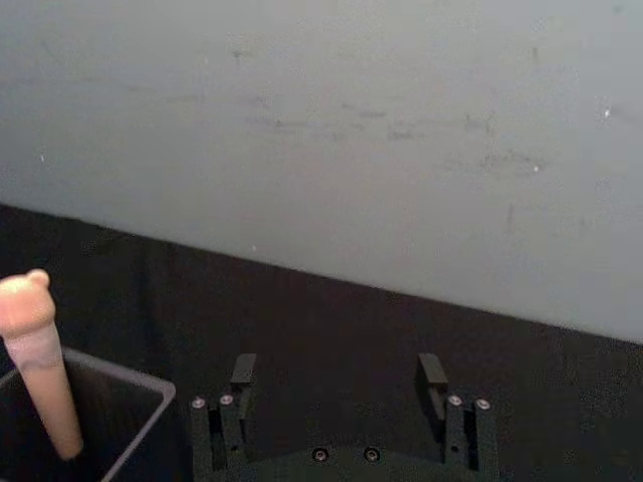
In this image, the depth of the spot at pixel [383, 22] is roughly 32.1 centimetres.
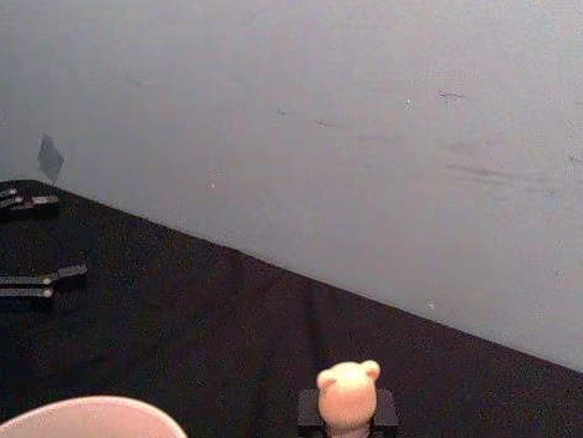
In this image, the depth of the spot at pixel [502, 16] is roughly 36.6 centimetres.
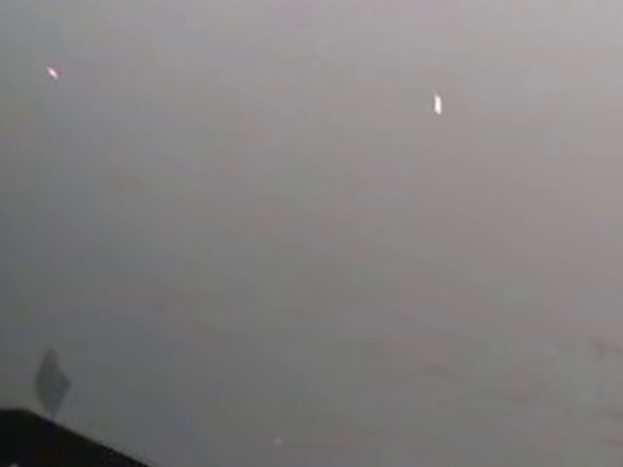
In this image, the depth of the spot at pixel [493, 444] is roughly 51.7 centimetres.
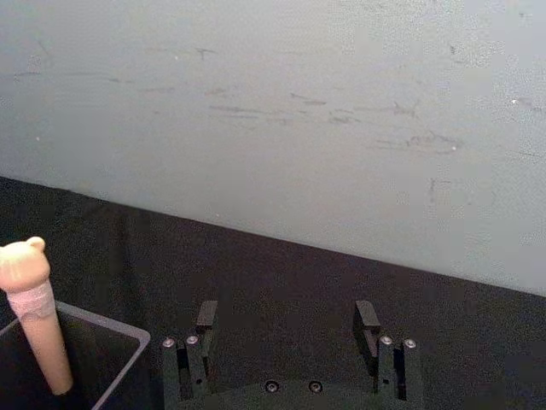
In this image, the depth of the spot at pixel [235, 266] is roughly 39.0 centimetres.
